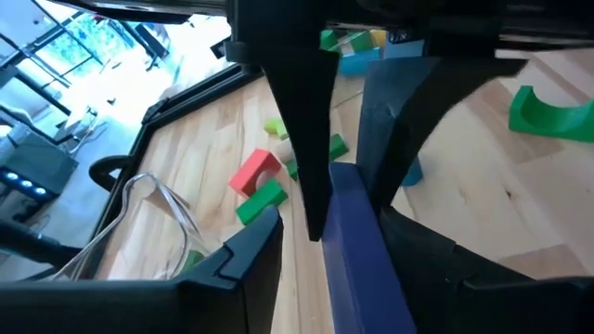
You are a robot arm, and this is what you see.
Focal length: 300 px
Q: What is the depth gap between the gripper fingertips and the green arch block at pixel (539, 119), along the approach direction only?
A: 6.5 inches
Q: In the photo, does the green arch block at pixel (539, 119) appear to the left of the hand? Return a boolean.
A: false
